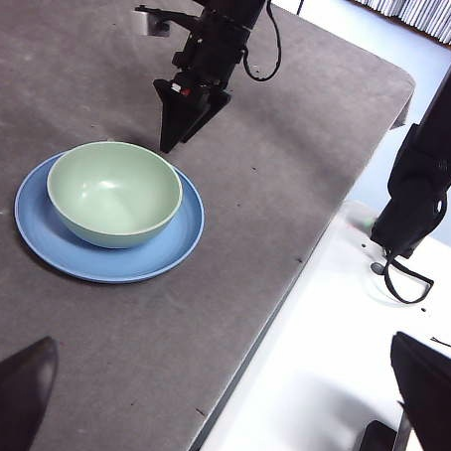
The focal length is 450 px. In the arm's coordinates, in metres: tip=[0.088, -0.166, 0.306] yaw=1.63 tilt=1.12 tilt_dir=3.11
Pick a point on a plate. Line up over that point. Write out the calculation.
Plate: at (50, 248)
Spot straight below the gripper: below the image
Offset right in the image ≈ -0.138 m
Offset up in the image ≈ 0.250 m
Image right, in the arm's axes = (cos(yaw), sin(yaw)) = (cos(1.63), sin(1.63)) = (-0.059, 0.998)
Image up, in the arm's axes = (-sin(yaw), cos(yaw)) = (-0.998, -0.059)
Move = offset right × image right + offset up × image up = -0.138 × (-0.059, 0.998) + 0.250 × (-0.998, -0.059) = (-0.241, -0.152) m
Target = tip + move = (0.088, -0.166) + (-0.241, -0.152) = (-0.153, -0.318) m
Length of the move = √((-0.241)² + (-0.152)²) = 0.285 m
Lined up already (within 0.02 m)? 0.285 ≥ 0.02, so no
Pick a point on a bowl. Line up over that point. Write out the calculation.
Bowl: at (114, 189)
Spot straight below the gripper: below the image
Offset right in the image ≈ -0.088 m
Offset up in the image ≈ 0.343 m
Image right, in the arm's axes = (cos(yaw), sin(yaw)) = (cos(1.63), sin(1.63)) = (-0.059, 0.998)
Image up, in the arm's axes = (-sin(yaw), cos(yaw)) = (-0.998, -0.059)
Move = offset right × image right + offset up × image up = -0.088 × (-0.059, 0.998) + 0.343 × (-0.998, -0.059) = (-0.337, -0.108) m
Target = tip + move = (0.088, -0.166) + (-0.337, -0.108) = (-0.249, -0.274) m
Length of the move = √((-0.337)² + (-0.108)²) = 0.354 m
Lined up already (within 0.02 m)? 0.354 ≥ 0.02, so no
